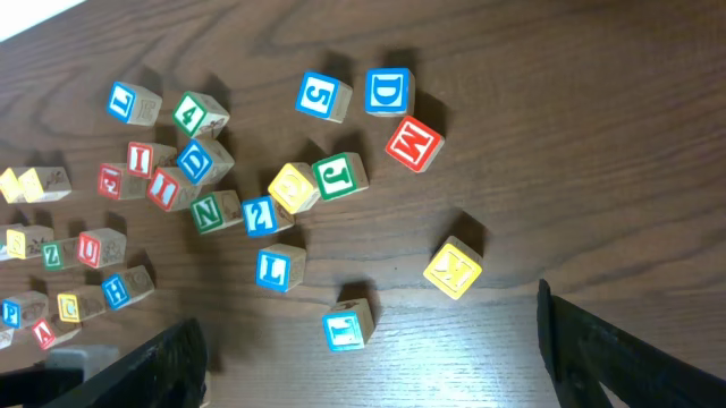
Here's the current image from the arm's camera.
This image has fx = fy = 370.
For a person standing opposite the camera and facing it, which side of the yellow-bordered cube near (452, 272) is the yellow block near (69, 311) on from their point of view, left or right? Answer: Right.
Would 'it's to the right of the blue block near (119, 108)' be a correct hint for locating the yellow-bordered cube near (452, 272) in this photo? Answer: Yes.
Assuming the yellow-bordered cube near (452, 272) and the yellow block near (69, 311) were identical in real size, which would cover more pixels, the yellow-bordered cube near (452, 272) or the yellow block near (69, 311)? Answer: The yellow-bordered cube.
